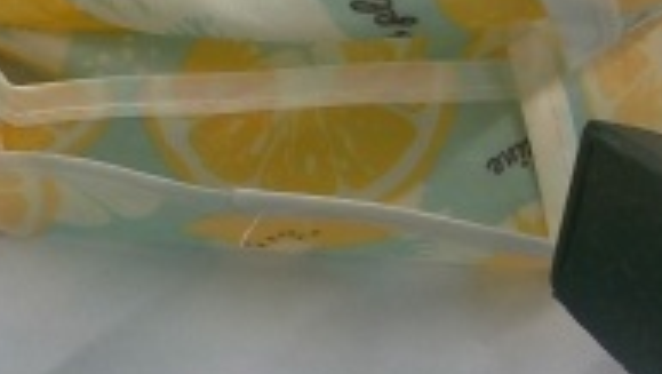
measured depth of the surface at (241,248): 0.13 m
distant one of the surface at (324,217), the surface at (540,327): The surface at (540,327)
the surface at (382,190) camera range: 0.13 m
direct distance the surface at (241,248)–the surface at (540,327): 0.05 m
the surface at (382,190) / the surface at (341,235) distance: 0.02 m
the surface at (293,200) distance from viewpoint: 0.11 m
